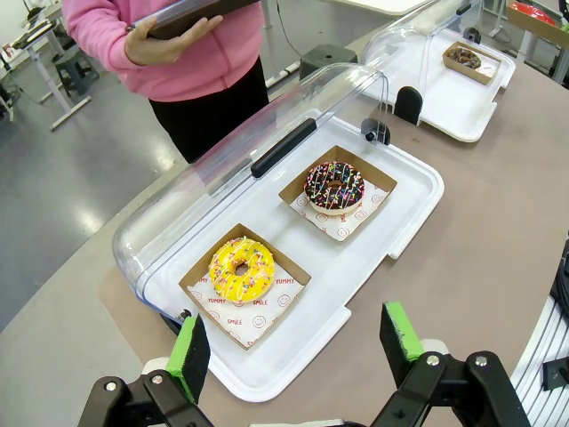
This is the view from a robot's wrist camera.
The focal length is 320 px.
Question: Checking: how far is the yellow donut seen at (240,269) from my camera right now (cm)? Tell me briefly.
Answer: Measured from the camera, the yellow donut seen at (240,269) is 44.6cm away.

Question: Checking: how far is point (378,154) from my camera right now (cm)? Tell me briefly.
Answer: Measured from the camera, point (378,154) is 54.8cm away.

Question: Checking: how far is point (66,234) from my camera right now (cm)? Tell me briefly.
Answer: Measured from the camera, point (66,234) is 168.4cm away.

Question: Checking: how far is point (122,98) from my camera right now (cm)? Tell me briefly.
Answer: Measured from the camera, point (122,98) is 239.6cm away.

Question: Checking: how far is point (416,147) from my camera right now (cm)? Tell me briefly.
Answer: Measured from the camera, point (416,147) is 56.1cm away.

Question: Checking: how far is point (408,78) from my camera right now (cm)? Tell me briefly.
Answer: Measured from the camera, point (408,78) is 53.7cm away.

